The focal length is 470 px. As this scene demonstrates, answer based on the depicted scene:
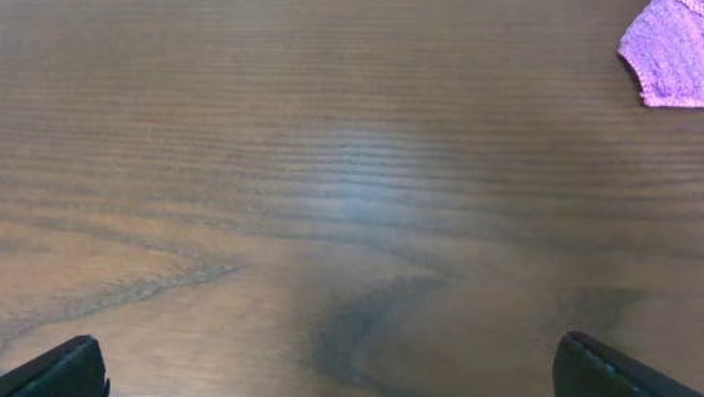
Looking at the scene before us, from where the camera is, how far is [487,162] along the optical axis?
21.4cm

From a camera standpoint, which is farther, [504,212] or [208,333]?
[504,212]

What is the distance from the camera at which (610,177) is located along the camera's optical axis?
0.211 meters

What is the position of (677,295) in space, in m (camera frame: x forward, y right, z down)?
(0.186, 0.126, 0.038)

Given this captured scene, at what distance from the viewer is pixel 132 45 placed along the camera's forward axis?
249 mm

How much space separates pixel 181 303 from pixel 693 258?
0.678 feet

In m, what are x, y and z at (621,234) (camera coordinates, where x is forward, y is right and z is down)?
(0.199, 0.111, 0.015)

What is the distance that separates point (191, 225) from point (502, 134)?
148mm

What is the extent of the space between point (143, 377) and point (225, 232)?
6.4 cm

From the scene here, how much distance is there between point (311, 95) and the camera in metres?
0.232

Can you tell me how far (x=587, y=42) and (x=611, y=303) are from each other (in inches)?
5.46

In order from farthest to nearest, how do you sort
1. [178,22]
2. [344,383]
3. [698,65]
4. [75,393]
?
[178,22] → [698,65] → [344,383] → [75,393]

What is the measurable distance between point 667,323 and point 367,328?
0.372 feet

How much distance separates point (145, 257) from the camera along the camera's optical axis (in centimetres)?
19.1

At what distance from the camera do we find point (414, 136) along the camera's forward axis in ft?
0.724

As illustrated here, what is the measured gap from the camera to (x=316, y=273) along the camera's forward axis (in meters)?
0.189

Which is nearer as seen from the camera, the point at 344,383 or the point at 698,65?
the point at 344,383

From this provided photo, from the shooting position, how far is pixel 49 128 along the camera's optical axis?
223mm

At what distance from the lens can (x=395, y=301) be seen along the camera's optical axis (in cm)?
18.4

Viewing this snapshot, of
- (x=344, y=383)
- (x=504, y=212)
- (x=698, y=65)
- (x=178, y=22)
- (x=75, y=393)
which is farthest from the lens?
(x=178, y=22)

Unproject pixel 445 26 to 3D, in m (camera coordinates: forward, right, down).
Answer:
(0.254, 0.050, -0.093)
